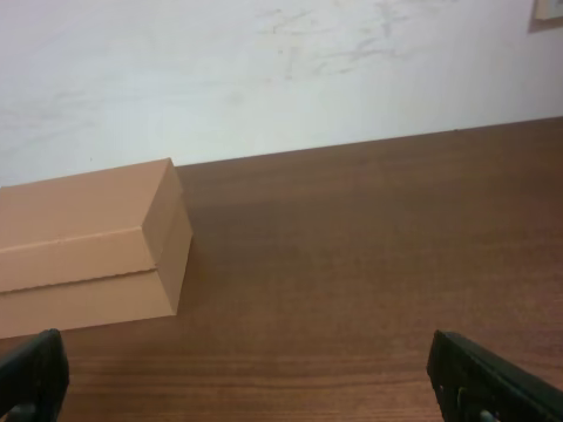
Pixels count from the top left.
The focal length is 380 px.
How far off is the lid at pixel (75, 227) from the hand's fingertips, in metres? 0.257 metres
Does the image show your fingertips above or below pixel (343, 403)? above
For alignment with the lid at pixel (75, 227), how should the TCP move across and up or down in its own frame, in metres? left by 0.144 metres, down by 0.070 metres
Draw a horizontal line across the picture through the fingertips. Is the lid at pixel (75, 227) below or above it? above
